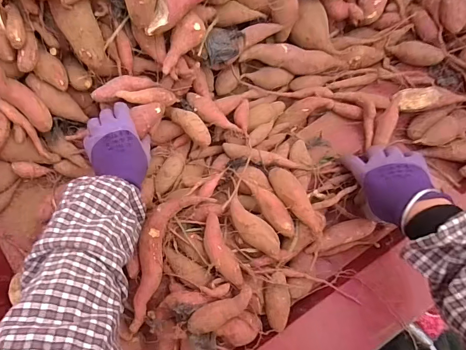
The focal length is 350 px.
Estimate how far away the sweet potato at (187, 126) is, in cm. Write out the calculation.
Endpoints: (170, 107), (209, 145)
Actual size ≈ 9.2 cm
Size in the image = √((209 - 170)² + (145 - 107)²) = 54 px
Distance from the camera = focal length × actual size / size in the image = 350 × 9.2 / 54 = 59.6 cm
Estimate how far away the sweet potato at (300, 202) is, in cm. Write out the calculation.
Endpoints: (271, 169), (323, 230)
Actual size ≈ 11.4 cm
Size in the image = √((323 - 271)² + (230 - 169)²) = 80 px
Distance from the camera = focal length × actual size / size in the image = 350 × 11.4 / 80 = 49.9 cm
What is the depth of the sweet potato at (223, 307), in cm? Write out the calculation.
Endpoints: (187, 329), (251, 296)
Actual size ≈ 9.9 cm
Size in the image = √((251 - 187)² + (329 - 296)²) = 72 px
Distance from the camera = focal length × actual size / size in the image = 350 × 9.9 / 72 = 48.1 cm
